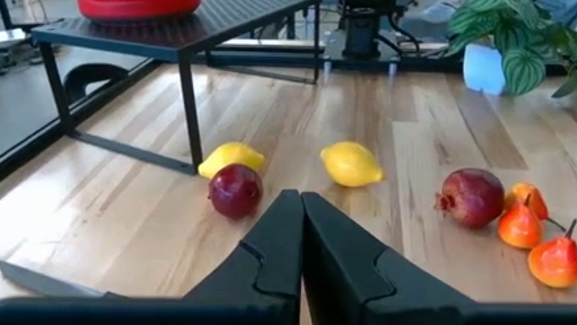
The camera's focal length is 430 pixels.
Suppose the image is rotated so its right edge becomes the top edge. Would the yellow lemon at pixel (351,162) be above or below the fruit at pixel (471,198)?
A) above B) below
B
Is it true or false that the fruit at pixel (471,198) lies on the side of the yellow lemon opposite the left?
A) false B) true
B
